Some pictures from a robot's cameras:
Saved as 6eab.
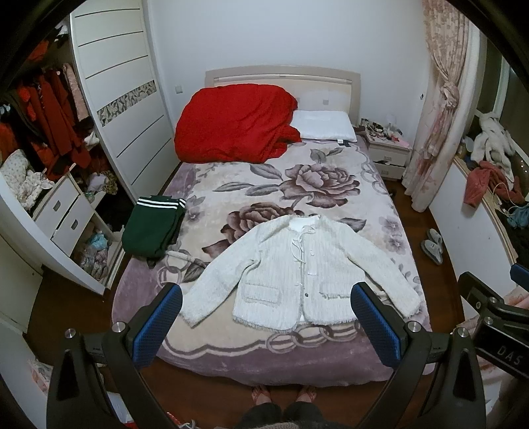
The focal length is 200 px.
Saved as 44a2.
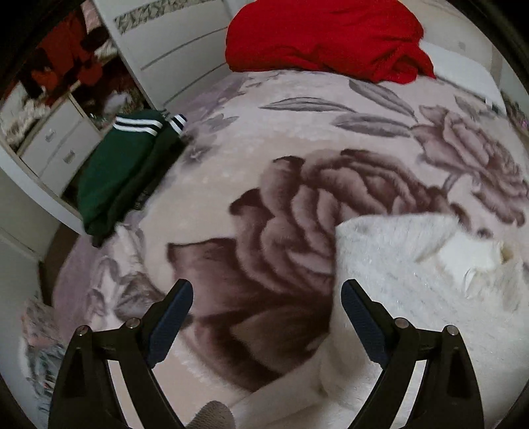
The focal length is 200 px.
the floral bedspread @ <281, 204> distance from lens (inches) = 12.5
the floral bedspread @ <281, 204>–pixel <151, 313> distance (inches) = 10.4
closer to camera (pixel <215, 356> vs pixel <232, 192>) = pixel <215, 356>
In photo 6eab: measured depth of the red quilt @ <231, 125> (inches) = 49.7
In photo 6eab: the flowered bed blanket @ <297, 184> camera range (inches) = 45.5
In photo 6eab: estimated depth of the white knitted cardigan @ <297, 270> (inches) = 31.3
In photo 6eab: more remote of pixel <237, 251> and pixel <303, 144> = pixel <303, 144>
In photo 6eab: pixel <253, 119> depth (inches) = 50.5
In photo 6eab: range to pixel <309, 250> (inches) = 33.8
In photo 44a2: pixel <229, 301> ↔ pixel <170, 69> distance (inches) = 52.2
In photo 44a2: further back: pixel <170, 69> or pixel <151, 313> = pixel <170, 69>
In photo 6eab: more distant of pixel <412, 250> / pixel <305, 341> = pixel <412, 250>
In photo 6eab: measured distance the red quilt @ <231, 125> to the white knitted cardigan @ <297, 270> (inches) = 41.4
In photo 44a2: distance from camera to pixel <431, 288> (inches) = 7.7
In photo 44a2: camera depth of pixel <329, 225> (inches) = 11.3
